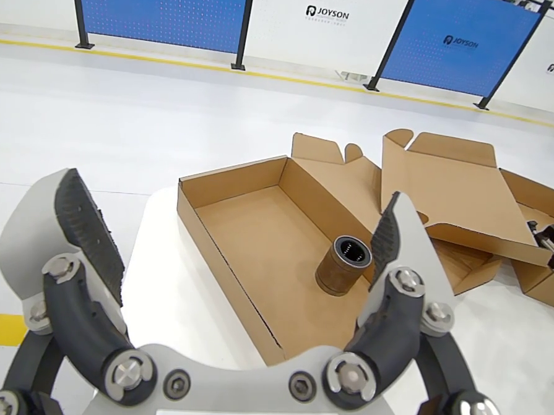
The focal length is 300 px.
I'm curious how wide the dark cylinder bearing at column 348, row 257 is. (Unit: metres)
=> I'd put it at 0.050 m.
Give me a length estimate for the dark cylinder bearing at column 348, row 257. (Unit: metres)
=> Roughly 0.084 m.
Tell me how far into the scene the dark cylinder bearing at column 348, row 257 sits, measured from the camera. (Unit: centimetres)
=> Roughly 39.1 cm from the viewpoint.
